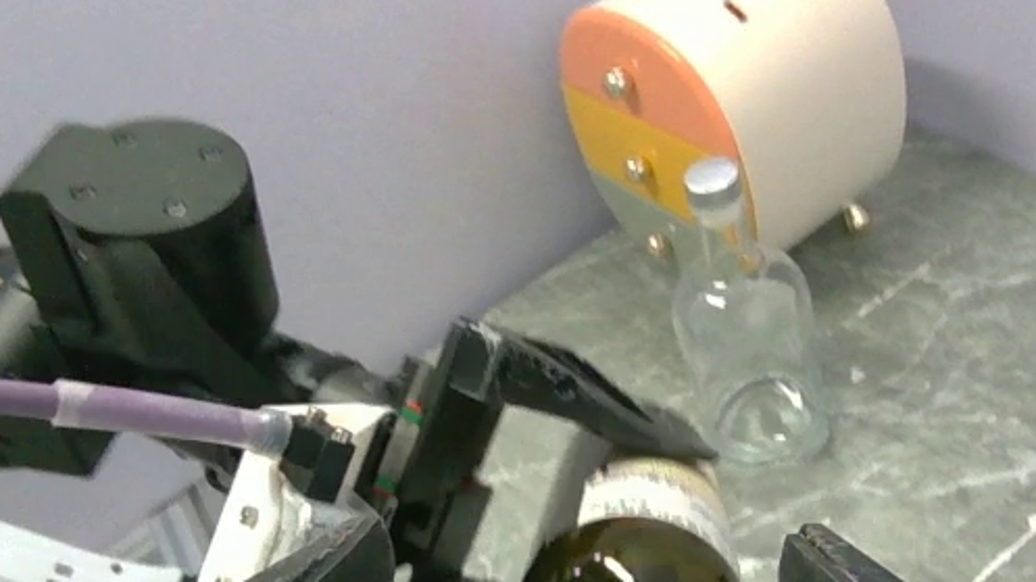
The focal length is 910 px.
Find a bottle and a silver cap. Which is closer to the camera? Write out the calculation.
Bottle: at (743, 305), depth ≈ 57.6 cm
Silver cap: at (711, 176), depth ≈ 51.9 cm
Compare the depths: 51.9 < 57.6
Closer: silver cap
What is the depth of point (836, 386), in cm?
70.0
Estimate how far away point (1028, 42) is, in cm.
73.0
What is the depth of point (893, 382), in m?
0.687
